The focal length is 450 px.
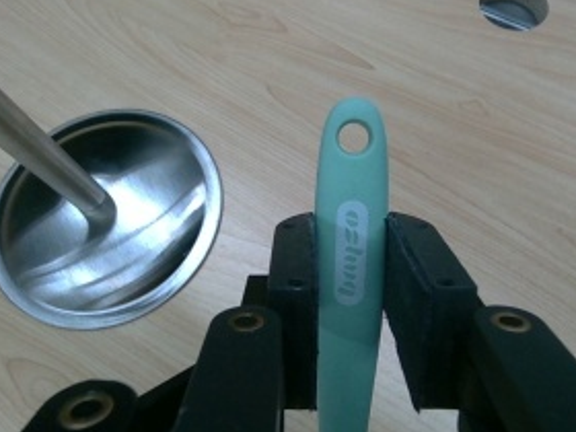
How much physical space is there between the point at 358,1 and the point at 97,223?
245mm

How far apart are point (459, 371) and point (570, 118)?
275 mm

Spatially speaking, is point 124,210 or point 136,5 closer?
point 124,210

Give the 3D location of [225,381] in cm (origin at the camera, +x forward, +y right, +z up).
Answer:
(5.7, -0.8, -2.1)

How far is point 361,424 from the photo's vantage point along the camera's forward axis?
11.4 cm

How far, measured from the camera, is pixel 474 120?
28.8 cm

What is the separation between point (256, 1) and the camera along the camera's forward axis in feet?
1.13

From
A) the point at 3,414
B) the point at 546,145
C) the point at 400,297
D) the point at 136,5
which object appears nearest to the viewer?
the point at 400,297

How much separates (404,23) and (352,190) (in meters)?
0.27

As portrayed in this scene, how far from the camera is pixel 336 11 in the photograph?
1.095 ft

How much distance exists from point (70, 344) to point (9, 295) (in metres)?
0.05

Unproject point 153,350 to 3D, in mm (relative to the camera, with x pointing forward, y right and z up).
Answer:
(250, -74, -74)

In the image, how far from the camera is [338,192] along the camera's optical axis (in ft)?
0.33

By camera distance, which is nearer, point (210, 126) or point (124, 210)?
point (124, 210)

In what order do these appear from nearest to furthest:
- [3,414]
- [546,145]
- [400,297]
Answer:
[400,297] → [3,414] → [546,145]

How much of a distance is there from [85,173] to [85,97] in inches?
3.91

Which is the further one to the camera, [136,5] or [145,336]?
[136,5]

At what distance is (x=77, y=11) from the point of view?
355 millimetres

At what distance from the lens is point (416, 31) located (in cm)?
32.0

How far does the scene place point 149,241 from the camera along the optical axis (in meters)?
0.27

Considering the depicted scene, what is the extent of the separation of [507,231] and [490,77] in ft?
0.37

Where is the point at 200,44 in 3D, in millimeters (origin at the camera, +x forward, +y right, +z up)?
(332, -63, 126)

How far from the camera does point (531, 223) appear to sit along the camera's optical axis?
258 millimetres
